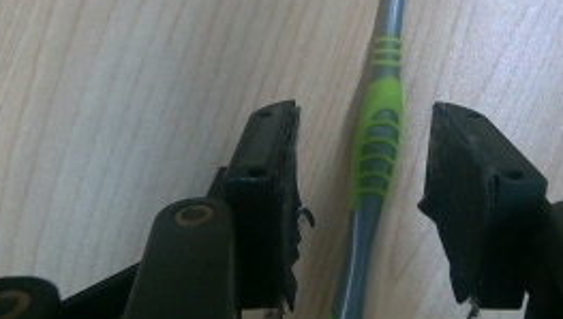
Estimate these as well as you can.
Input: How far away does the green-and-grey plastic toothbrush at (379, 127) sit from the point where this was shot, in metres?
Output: About 0.128 m.
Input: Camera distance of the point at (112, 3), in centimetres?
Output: About 14.4 cm.
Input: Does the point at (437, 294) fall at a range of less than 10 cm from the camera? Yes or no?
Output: No.
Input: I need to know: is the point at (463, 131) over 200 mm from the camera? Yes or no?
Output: No.
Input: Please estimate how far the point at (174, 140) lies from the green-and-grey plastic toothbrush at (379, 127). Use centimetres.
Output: About 6.2 cm.
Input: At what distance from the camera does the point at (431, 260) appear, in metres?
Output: About 0.140 m.
